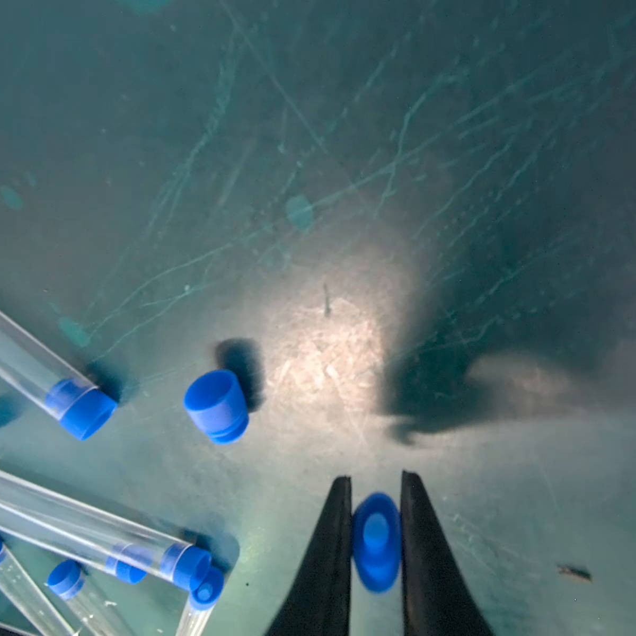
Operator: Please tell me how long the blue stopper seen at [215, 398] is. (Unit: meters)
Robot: 0.022 m
